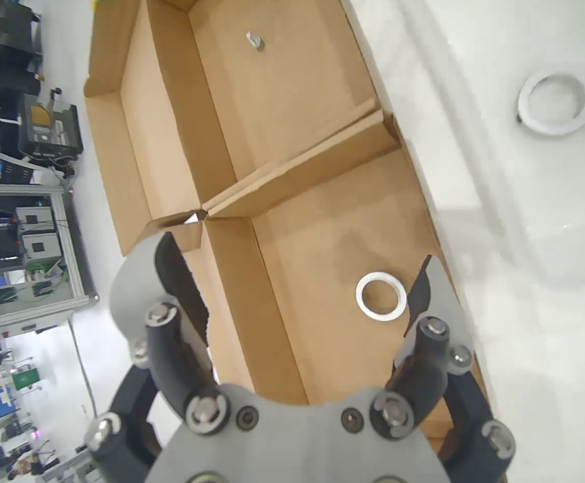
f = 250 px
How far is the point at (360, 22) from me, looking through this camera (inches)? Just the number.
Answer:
9.3
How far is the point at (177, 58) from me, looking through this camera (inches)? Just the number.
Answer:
12.7
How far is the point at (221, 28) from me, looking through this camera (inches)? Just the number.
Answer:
12.8
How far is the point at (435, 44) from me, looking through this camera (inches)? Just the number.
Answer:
8.0
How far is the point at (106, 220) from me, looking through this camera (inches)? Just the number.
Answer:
84.3
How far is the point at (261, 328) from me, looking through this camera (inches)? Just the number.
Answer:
12.0
